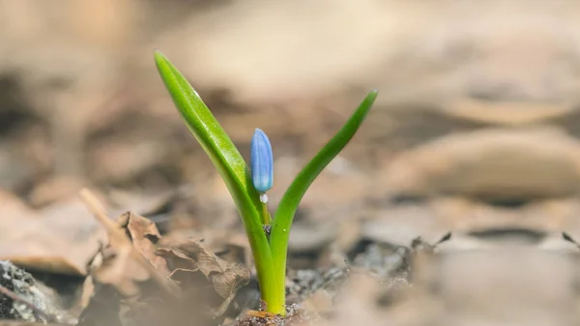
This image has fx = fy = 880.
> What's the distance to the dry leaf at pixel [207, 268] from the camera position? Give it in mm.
189mm from the camera.
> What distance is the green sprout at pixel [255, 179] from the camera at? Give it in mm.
About 175mm from the camera.
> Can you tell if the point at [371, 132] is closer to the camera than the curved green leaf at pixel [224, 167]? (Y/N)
N
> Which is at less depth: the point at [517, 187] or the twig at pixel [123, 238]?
The twig at pixel [123, 238] is closest.
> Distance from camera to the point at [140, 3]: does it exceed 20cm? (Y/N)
Y
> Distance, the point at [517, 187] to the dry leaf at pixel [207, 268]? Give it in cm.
My estimate is 9.6cm.
